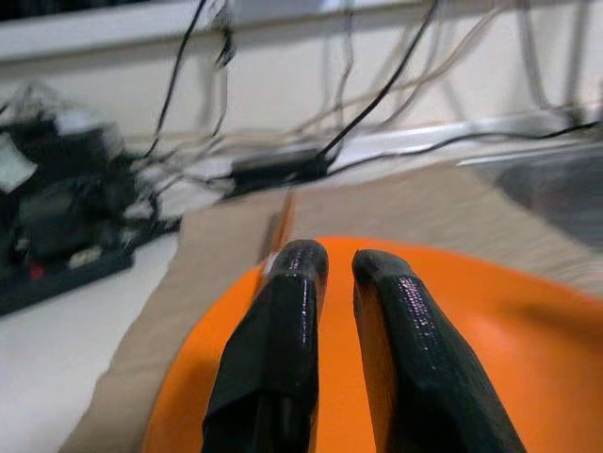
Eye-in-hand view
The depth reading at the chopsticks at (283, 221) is 367 millimeters.
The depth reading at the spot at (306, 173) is 534 millimeters.
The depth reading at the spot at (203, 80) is 541 millimeters.
